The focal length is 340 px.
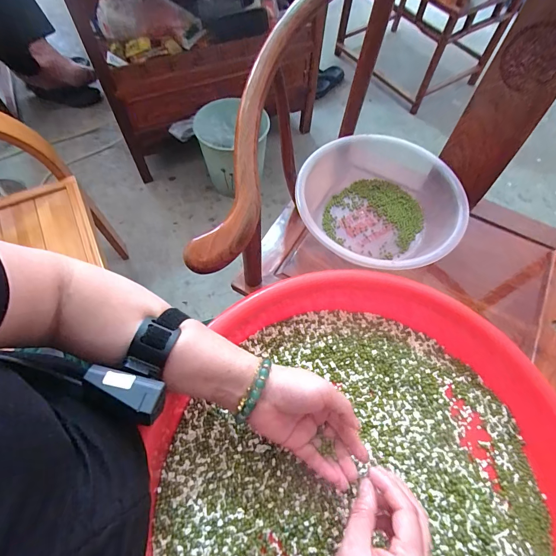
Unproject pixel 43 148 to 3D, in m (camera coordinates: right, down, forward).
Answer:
(-0.492, -0.273, 0.713)

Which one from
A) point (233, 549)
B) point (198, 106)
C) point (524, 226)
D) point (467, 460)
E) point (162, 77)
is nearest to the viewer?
point (233, 549)

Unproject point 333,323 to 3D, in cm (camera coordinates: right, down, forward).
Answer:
(7.9, 6.4, 48.0)

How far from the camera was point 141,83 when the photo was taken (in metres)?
0.960

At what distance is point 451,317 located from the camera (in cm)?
46.6

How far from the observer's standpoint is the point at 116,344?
1.018 feet

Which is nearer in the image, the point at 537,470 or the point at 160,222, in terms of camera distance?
the point at 537,470

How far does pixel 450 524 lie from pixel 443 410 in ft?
0.406

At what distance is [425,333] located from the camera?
497 mm

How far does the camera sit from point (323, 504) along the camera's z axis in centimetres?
37.7

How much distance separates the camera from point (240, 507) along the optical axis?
0.364 m

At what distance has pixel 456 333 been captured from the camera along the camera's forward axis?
0.478m

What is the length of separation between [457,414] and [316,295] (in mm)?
247

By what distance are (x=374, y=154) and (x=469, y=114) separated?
178 millimetres

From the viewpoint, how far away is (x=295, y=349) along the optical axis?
0.450m

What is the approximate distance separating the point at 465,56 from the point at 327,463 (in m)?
1.451

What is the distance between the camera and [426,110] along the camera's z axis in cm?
137.0

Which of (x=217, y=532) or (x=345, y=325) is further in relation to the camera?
(x=345, y=325)

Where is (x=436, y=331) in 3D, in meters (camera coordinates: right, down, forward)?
(0.228, 0.078, 0.490)

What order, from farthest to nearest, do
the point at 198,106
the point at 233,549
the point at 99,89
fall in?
the point at 99,89 > the point at 198,106 > the point at 233,549

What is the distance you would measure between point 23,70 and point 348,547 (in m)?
1.850

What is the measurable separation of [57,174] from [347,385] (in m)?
0.759

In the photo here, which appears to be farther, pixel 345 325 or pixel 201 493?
pixel 345 325
